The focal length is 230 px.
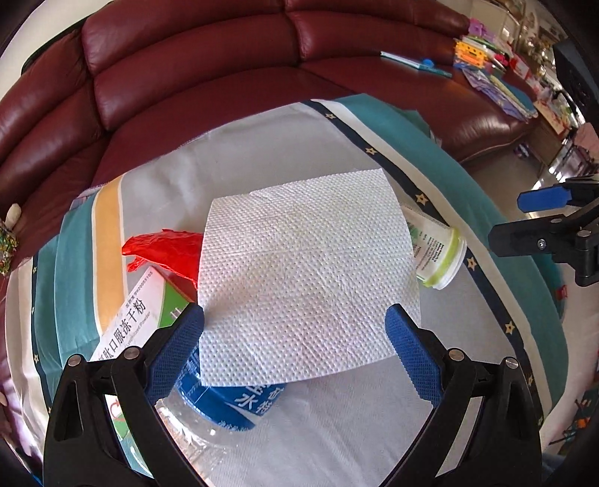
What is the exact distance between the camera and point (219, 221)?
14.8cm

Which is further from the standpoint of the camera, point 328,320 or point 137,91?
point 137,91

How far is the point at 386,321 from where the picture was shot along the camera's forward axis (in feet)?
0.355

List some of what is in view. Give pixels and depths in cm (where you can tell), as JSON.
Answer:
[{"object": "clear plastic bottle", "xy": [225, 408]}, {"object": "dark red leather sofa", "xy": [195, 56]}, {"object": "white-and-green carton", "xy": [139, 318], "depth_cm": 14.1}, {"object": "striped cloth", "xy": [431, 157], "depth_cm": 25.6}, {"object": "white tub", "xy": [434, 247], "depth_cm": 14.5}, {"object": "crumpled red wrapper", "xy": [165, 251], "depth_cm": 15.2}]

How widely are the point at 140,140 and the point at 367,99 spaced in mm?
496

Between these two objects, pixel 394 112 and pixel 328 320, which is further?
pixel 394 112

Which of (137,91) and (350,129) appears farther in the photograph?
(137,91)

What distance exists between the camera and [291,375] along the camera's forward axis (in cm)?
10.5

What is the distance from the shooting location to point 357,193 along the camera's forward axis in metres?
0.152

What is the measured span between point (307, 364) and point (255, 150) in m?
0.247

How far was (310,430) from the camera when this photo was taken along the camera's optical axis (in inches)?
5.15

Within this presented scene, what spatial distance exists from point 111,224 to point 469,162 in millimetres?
909

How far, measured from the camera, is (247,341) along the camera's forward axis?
10.9 cm

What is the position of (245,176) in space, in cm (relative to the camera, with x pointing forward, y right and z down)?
(24.6, -5.3, -7.5)

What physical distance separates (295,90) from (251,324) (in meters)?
0.582

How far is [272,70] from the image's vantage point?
57.7cm

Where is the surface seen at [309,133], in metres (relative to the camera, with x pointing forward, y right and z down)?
(0.280, 0.022, -0.146)

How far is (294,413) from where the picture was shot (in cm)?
13.8
